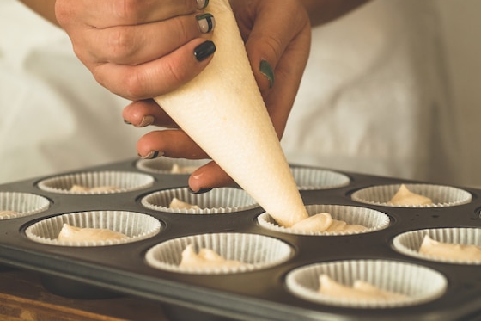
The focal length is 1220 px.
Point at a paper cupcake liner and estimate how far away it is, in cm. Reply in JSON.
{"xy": [371, 274], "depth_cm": 54.6}
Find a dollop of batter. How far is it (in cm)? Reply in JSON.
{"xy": [356, 291], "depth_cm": 51.5}
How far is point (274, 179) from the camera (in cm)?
61.0
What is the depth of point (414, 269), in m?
0.536
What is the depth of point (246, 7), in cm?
72.6
